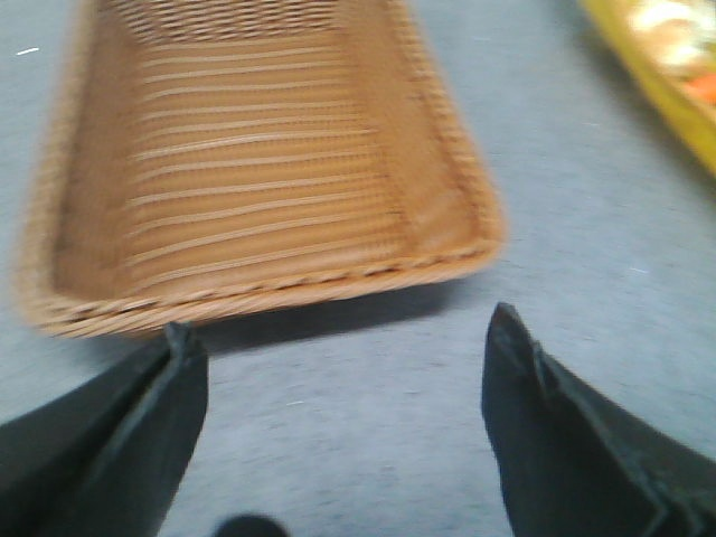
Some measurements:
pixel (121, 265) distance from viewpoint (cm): 31.7
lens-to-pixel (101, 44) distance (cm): 39.9
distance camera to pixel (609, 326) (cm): 33.4
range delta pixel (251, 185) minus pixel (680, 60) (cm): -9.3
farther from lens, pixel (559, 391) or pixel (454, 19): pixel (454, 19)
